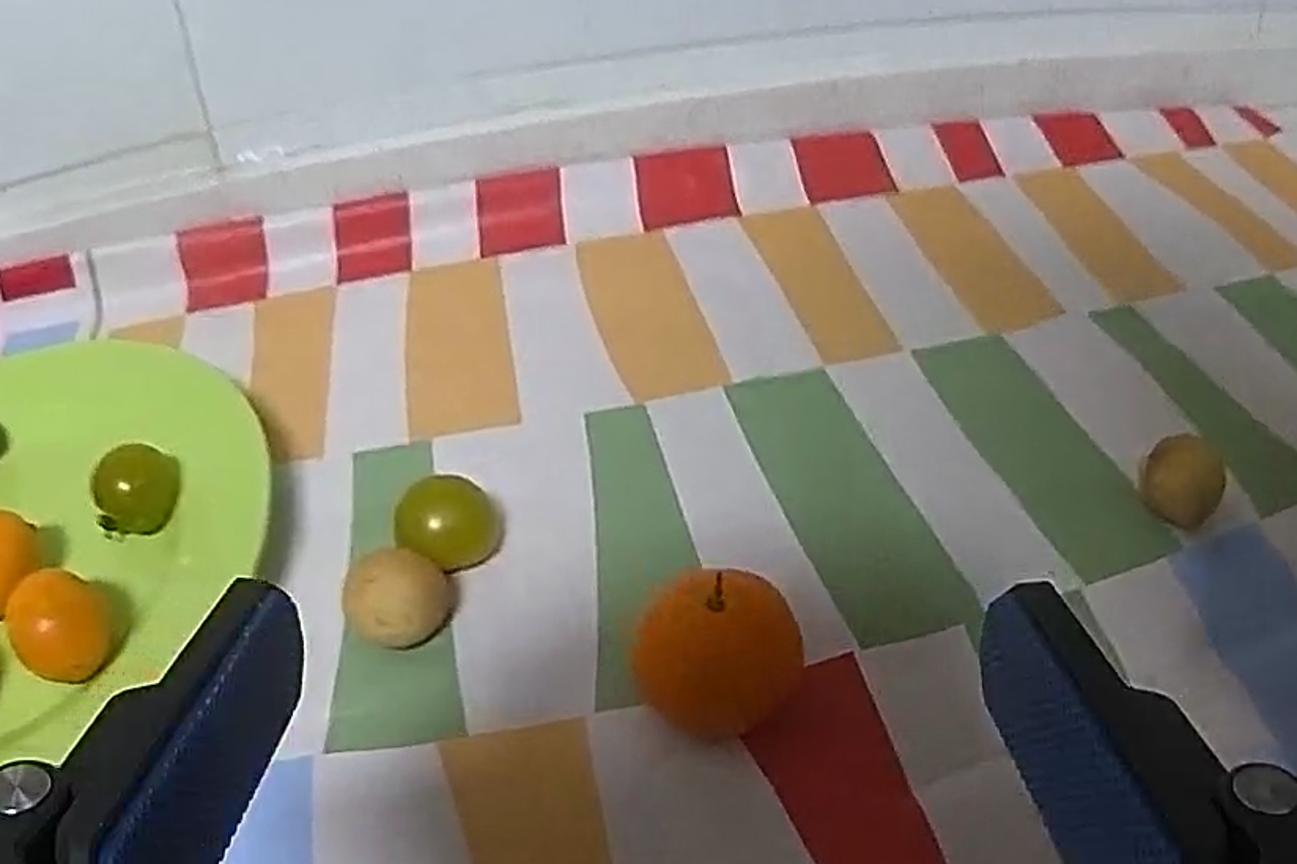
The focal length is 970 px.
> Someone sharing the camera's viewpoint is told to glance toward the tan round fruit at (394, 600). With 12 o'clock straight ahead, should they glance nearer 3 o'clock or 9 o'clock?
9 o'clock
> If the robot turns its camera a little to the left, does the tan round fruit at (394, 600) move toward the middle of the view?
Yes
